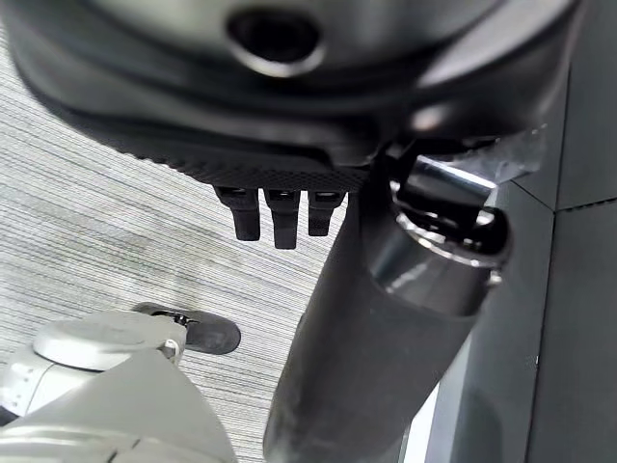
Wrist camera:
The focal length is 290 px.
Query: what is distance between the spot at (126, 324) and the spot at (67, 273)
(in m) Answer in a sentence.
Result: As the crow flies, the spot at (126, 324) to the spot at (67, 273) is 0.270 m.
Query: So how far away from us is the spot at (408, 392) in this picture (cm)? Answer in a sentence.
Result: Along the camera's viewing axis, the spot at (408, 392) is 7.2 cm out.
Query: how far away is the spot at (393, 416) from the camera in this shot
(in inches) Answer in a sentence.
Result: Along the camera's viewing axis, the spot at (393, 416) is 3.0 in out.
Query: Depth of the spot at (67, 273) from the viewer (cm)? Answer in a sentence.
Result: In this image, the depth of the spot at (67, 273) is roughly 47.4 cm.
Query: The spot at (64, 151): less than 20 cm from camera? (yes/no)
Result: No.
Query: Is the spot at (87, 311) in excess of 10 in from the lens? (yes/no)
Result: Yes.
